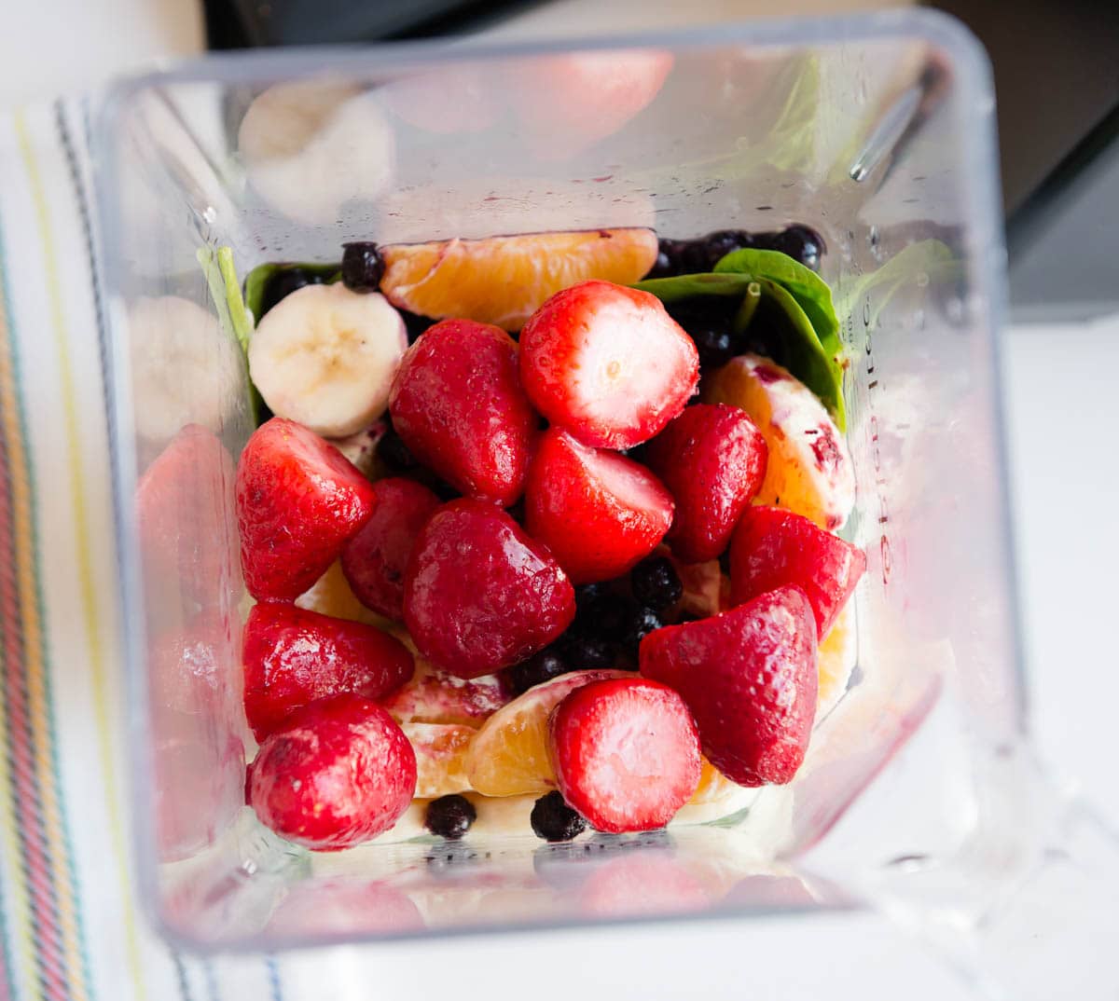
The estimated depth of the red strawberry at (745,683) from the camera is 28.6 centimetres.
From where the picture was taken, the spinach leaf at (787,301) is about 31.6 centimetres away.
The banana slice at (328,357) lies at roughly 31.9 centimetres from the camera.
The depth of the orange segment at (508,270) is 32.1 centimetres.
